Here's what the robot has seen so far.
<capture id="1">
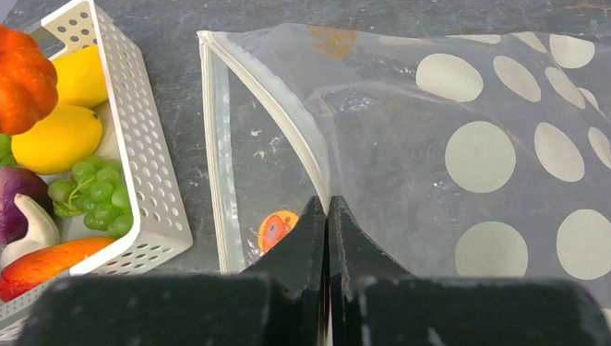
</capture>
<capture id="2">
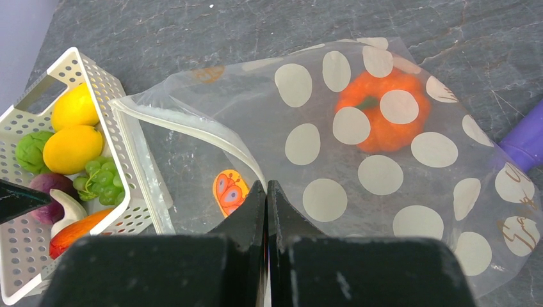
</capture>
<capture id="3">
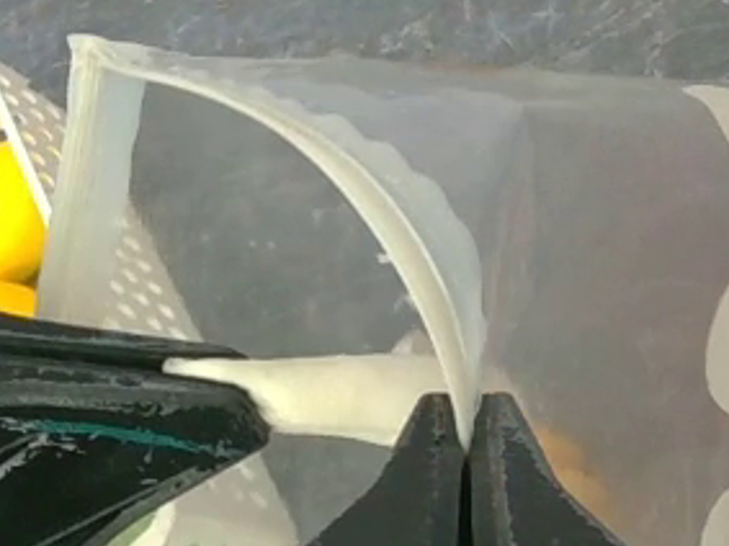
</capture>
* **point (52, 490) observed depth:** 19.7 cm
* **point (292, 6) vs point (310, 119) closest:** Point (310, 119)
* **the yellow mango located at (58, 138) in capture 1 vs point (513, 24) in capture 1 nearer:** Point (513, 24) in capture 1
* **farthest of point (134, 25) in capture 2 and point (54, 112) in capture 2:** Point (134, 25) in capture 2
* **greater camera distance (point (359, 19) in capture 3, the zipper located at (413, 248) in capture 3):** Point (359, 19) in capture 3
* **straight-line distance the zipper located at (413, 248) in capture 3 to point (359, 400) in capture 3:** 6.5 cm
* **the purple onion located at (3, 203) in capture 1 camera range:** 38.3 cm
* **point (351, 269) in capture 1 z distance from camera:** 8.0 cm
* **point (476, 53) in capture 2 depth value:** 27.6 cm
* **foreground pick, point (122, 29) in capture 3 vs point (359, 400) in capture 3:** Point (359, 400) in capture 3
